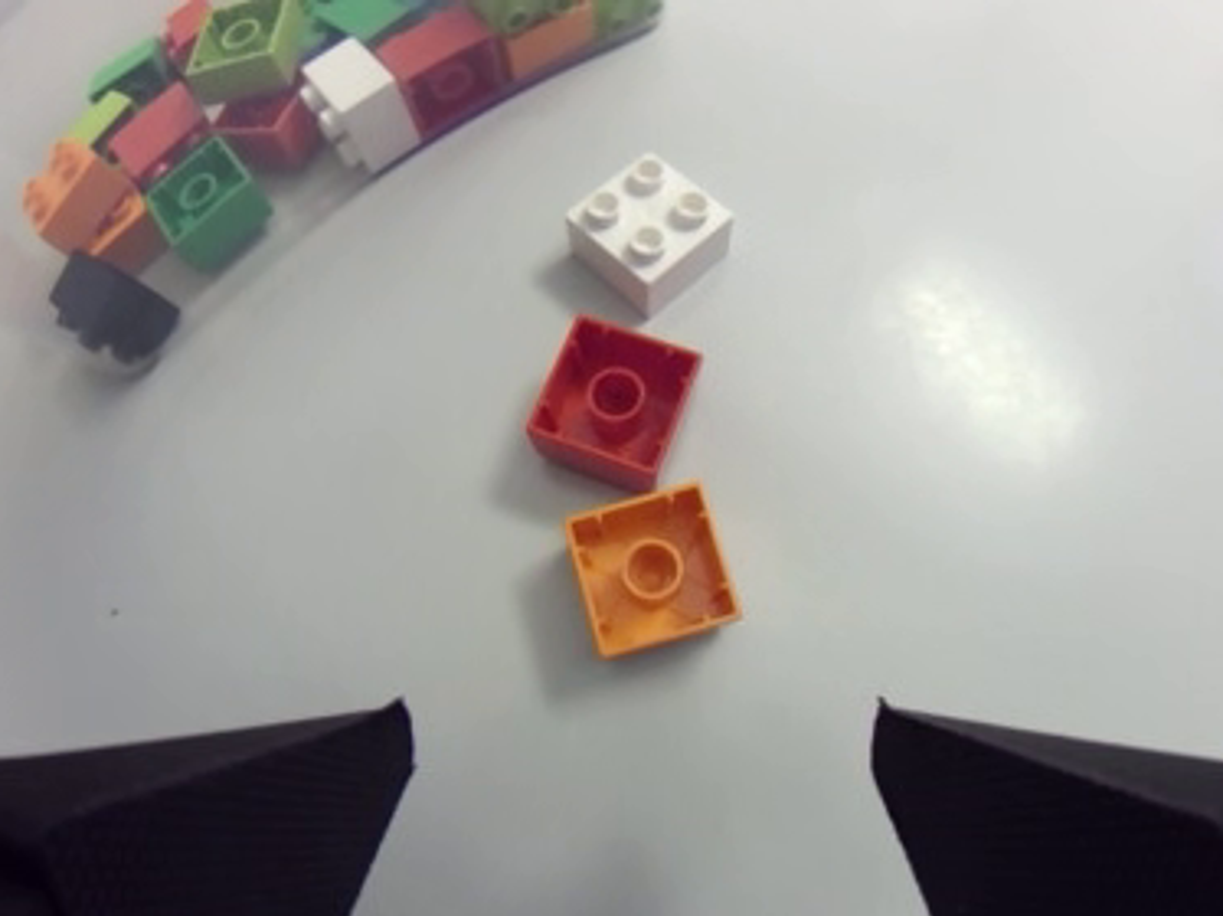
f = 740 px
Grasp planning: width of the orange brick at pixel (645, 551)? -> Something like 33 mm.
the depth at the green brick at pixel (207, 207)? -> Looks like 163 mm.
